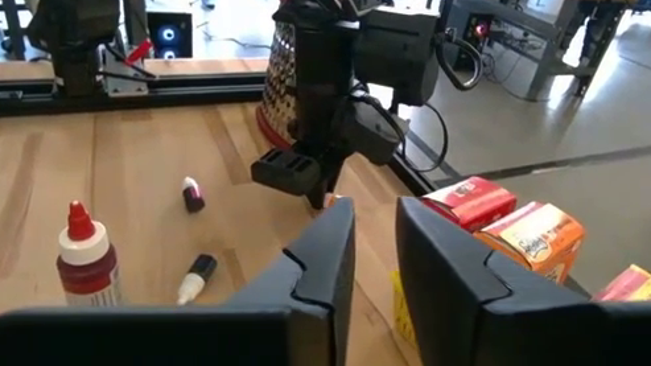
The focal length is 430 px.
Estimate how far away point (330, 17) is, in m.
0.37
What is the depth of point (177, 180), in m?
0.49
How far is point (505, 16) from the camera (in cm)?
323.7
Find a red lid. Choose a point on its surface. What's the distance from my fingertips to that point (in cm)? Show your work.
Where the fingertips would meet: pixel (383, 218), depth ≈ 10.9 cm
Red lid: pixel (82, 229), depth ≈ 26.8 cm
Ahead = object depth − fingertip depth = 26.8 − 10.9 = 15.9 cm
Right of the fingertips ≈ -17.4 cm
Down from the fingertips ≈ 3.5 cm
Straight-line distance = √(ahead² + right² + down²) = √(15.9² + (-17.4)² + 3.5²) = 23.8 cm
